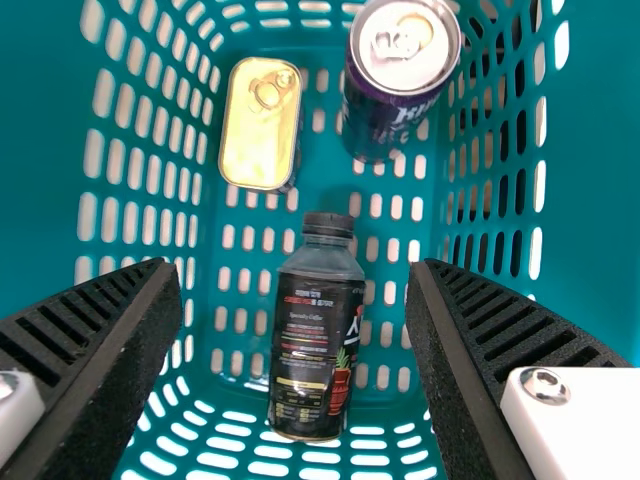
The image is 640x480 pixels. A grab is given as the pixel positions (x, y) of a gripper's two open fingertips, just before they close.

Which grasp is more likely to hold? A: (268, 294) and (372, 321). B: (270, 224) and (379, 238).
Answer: A

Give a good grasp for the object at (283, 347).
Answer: [[262, 313], [374, 325]]

